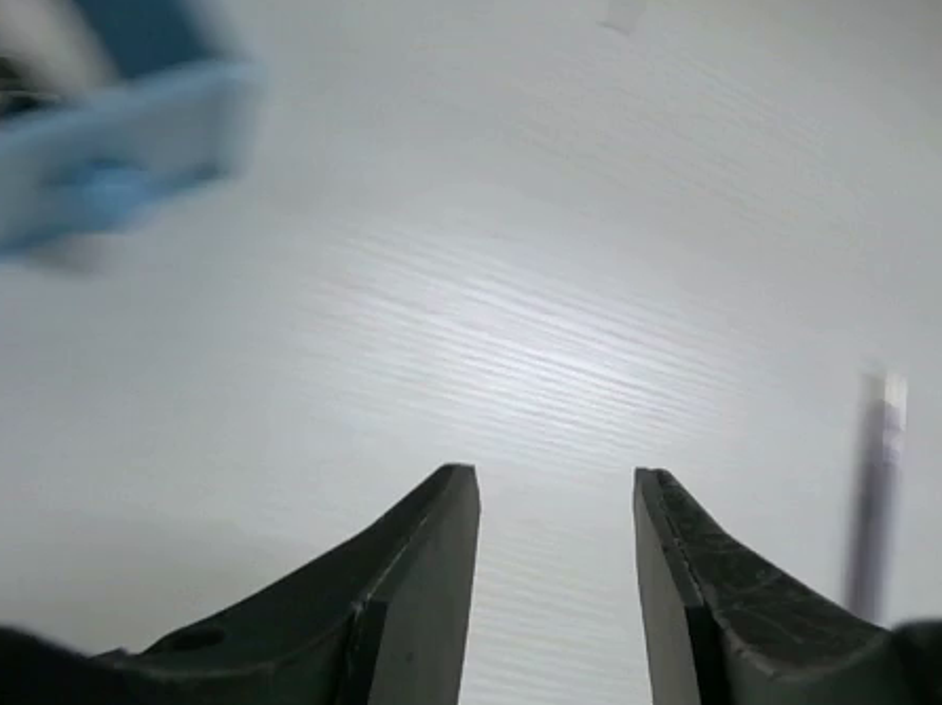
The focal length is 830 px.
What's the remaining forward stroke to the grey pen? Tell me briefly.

About 139 mm, forward only.

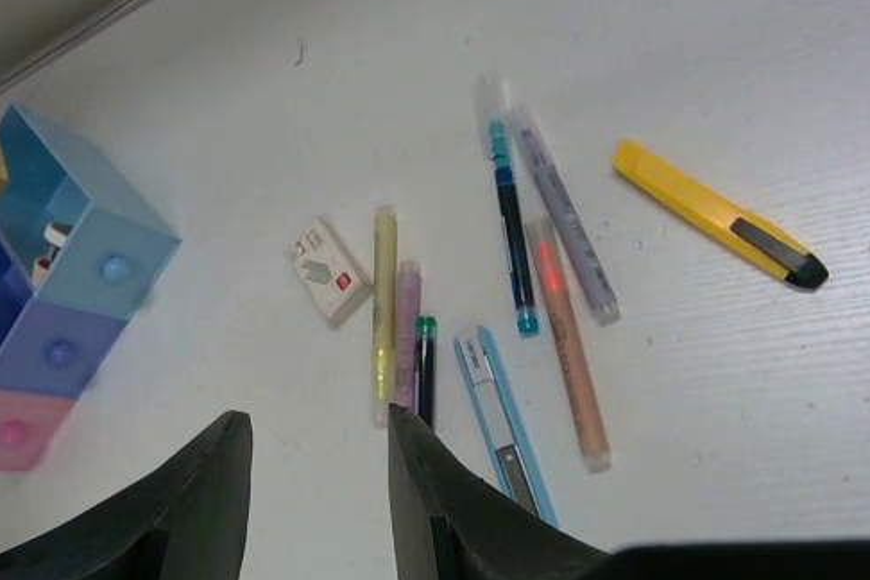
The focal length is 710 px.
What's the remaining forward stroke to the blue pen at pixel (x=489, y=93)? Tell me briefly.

About 256 mm, forward only.

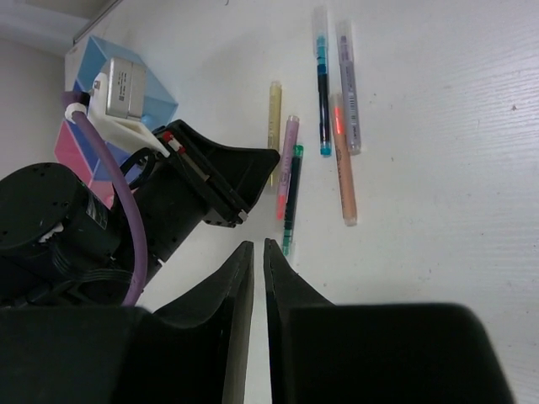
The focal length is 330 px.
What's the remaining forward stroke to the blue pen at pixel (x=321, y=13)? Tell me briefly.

About 265 mm, forward only.

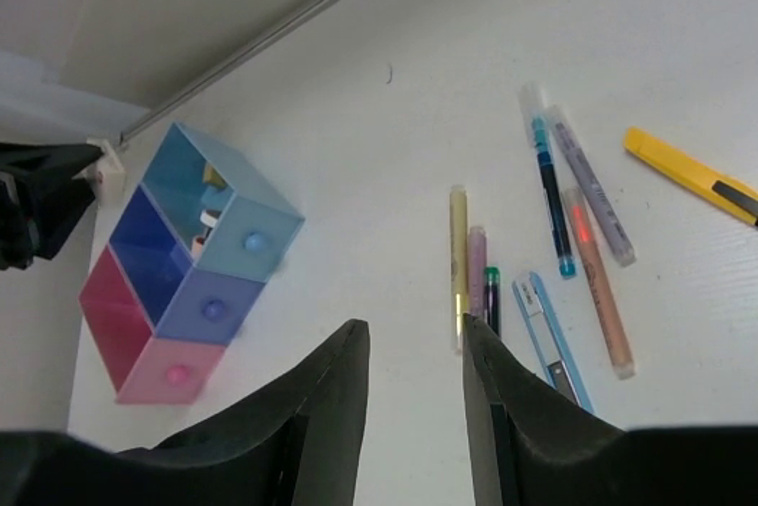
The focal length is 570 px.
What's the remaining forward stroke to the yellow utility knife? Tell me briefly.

About 141 mm, forward only.

